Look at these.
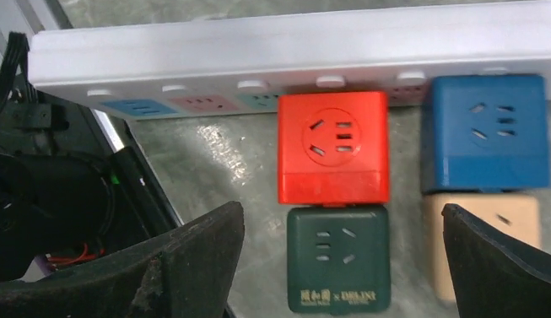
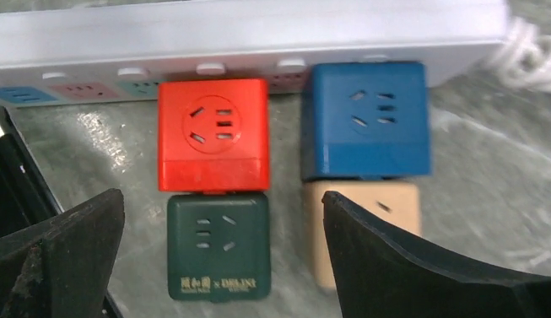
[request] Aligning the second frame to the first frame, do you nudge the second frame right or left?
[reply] Right.
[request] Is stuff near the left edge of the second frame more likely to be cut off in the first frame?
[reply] No.
